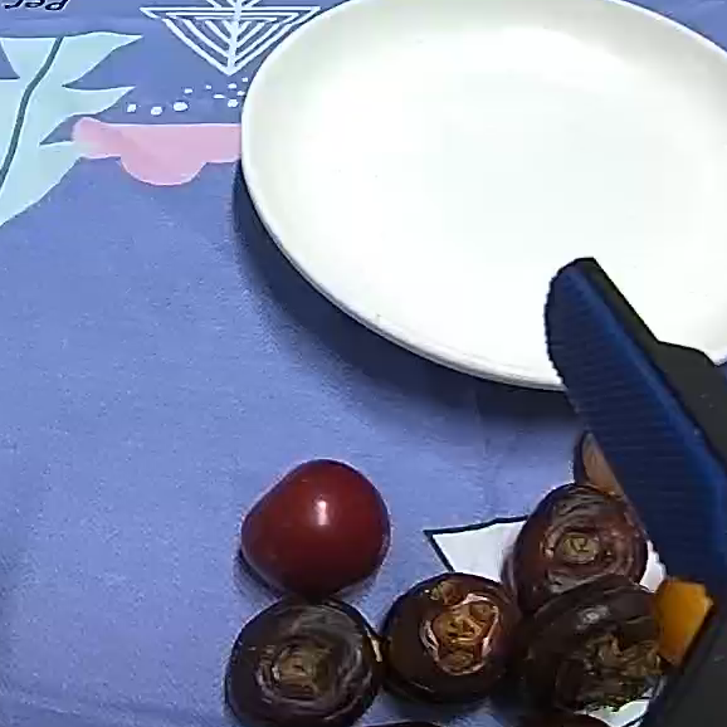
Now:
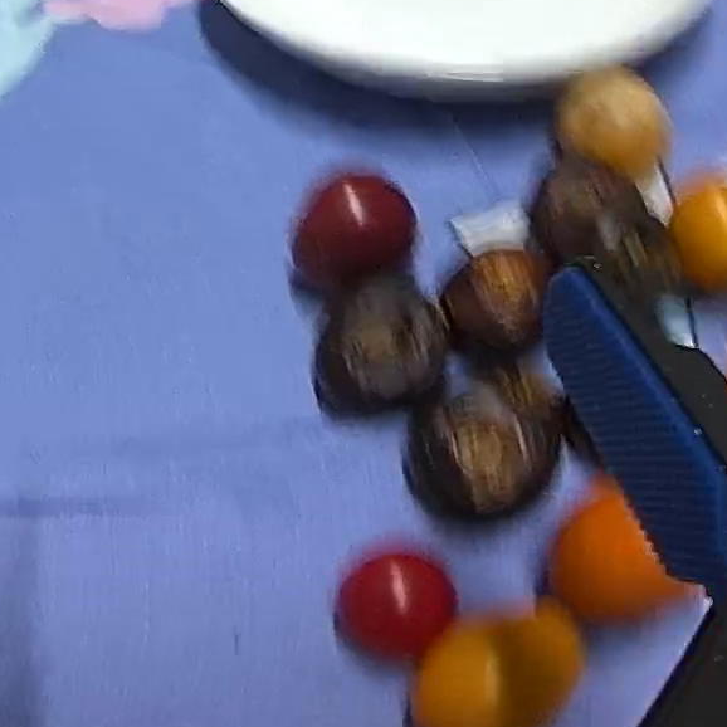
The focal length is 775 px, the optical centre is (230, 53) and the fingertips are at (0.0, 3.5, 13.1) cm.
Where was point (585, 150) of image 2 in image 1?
[605, 482]
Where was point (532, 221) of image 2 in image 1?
[516, 562]
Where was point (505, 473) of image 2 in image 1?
out of view
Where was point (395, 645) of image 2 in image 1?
out of view
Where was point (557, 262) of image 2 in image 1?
[526, 623]
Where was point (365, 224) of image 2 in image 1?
[325, 531]
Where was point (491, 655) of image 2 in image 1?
out of view
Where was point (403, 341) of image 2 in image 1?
[326, 665]
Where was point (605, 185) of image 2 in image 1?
[607, 550]
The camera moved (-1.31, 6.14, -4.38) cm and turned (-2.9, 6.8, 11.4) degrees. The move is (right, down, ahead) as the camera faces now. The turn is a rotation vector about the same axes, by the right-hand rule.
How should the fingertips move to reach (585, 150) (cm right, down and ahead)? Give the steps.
Match in image 1: (605, 482)
Lens distortion: too large to triangulate
Depth ≈ 25.1 cm
Right of the camera ≈ 12.5 cm
Down from the camera ≈ 3.4 cm
From the fingertips = (right, down, depth) − fingertips = (12.5, 3.4, 25.1) − (0.0, 3.5, 13.1) = (12.5, -0.1, 12.0) cm
Would closing now pinch that exact spot? no
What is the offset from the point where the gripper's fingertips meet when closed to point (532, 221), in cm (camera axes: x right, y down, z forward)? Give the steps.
Match in image 1: (516, 562)
Lens distortion: too large to triangulate
Depth ≈ 23.6 cm
Right of the camera ≈ 9.9 cm
Down from the camera ≈ 5.5 cm
From the fingertips = (right, down, depth) − fingertips = (9.9, 5.5, 23.6) − (0.0, 3.5, 13.1) = (9.9, 2.0, 10.5) cm
Would closing now pinch that exact spot? no
